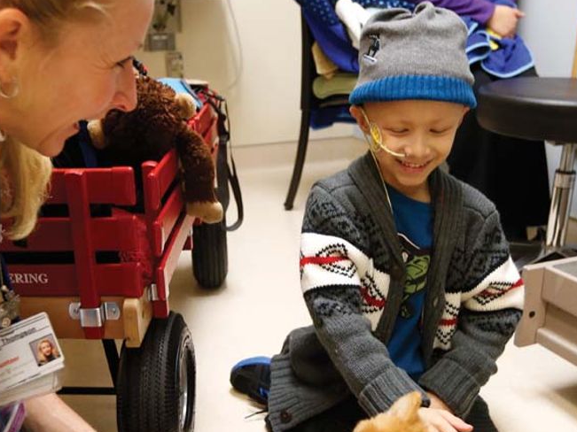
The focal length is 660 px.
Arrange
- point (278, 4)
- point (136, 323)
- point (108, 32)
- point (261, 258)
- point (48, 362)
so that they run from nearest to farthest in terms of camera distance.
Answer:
1. point (108, 32)
2. point (48, 362)
3. point (136, 323)
4. point (261, 258)
5. point (278, 4)

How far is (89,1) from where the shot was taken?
54 cm

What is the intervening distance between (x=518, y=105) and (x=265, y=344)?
82 cm

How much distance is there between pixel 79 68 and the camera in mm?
568

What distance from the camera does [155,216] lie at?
103 cm

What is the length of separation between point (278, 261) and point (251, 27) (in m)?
1.44

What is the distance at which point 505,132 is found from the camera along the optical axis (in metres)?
1.67

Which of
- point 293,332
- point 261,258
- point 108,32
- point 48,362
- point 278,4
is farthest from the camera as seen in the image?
point 278,4

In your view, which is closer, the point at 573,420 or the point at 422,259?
the point at 422,259

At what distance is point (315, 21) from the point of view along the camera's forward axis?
7.58 ft

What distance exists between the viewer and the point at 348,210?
1.08 m

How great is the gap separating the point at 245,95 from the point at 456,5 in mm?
1245

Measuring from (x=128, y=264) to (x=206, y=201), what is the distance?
1.03 feet

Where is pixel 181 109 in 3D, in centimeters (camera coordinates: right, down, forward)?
(-19, -18, 116)

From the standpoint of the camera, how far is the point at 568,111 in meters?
1.54

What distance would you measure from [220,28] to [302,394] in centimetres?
224

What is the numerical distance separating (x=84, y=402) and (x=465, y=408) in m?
0.75

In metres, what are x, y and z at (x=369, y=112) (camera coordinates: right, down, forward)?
(0.12, -0.16, 1.05)

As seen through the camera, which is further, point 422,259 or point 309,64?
point 309,64

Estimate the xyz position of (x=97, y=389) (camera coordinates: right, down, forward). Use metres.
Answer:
(-0.35, 0.32, 1.17)

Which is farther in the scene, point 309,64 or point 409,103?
point 309,64

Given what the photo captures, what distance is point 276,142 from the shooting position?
331 centimetres

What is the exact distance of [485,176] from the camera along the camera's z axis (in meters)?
2.12
